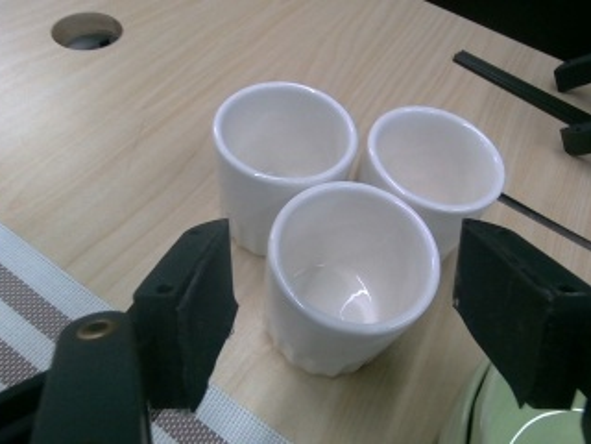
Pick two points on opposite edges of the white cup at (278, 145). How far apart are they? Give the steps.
Actual span: about 6.9 cm
Edges: (222, 198), (329, 99)
Span in pixels = sqrt((329 - 222)^2 + (198 - 99)^2) = 146 px
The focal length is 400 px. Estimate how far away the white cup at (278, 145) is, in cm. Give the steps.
Depth = focal length * actual span / span in pixels = 400 * 6.9 / 146 = 18.9 cm
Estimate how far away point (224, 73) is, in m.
0.296
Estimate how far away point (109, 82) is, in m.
0.274
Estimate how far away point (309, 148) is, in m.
0.206
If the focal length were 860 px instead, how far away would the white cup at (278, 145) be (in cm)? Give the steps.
Depth = focal length * actual span / span in pixels = 860 * 6.9 / 146 = 40.6 cm
